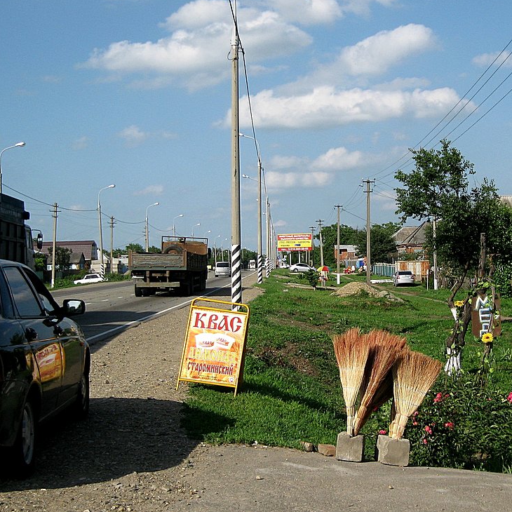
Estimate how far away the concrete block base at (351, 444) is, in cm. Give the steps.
Edges: (346, 431), (346, 461)
Physical size ≈ 26.6 cm
Size in the image = 461 - 431 = 30 px
Focal length ≈ 830 px
Distance = focal length * physical size / size in the image = 830 * 26.6 / 30 = 735.9 cm
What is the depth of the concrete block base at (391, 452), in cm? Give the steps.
Edges: (377, 450), (409, 450)
Physical size ≈ 28.9 cm
Size in the image = 409 - 377 = 32 px
Distance = focal length * physical size / size in the image = 830 * 28.9 / 32 = 749.6 cm
